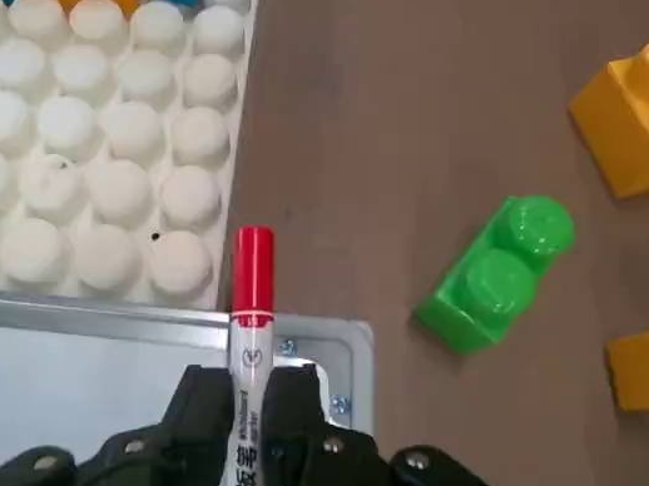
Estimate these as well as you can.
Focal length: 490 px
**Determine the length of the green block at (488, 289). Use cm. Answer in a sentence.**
I'd say 7.6 centimeters.

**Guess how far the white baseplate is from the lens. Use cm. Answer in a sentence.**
It's 20.4 centimeters away.

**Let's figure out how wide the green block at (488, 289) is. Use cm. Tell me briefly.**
Maybe 3.5 centimeters.

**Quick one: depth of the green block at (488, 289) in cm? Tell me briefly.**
Roughly 18.2 centimeters.

